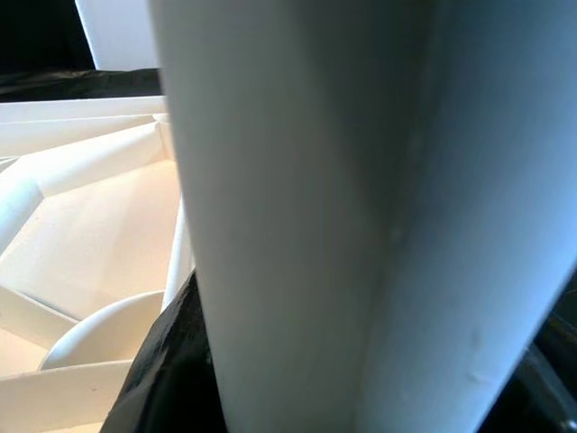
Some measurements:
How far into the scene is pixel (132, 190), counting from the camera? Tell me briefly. Roughly 8.9 inches from the viewpoint.
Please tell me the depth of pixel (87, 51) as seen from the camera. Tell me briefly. Around 19.6 inches.
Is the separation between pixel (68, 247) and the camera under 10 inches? Yes
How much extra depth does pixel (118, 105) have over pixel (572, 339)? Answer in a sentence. That's about 8.9 inches.
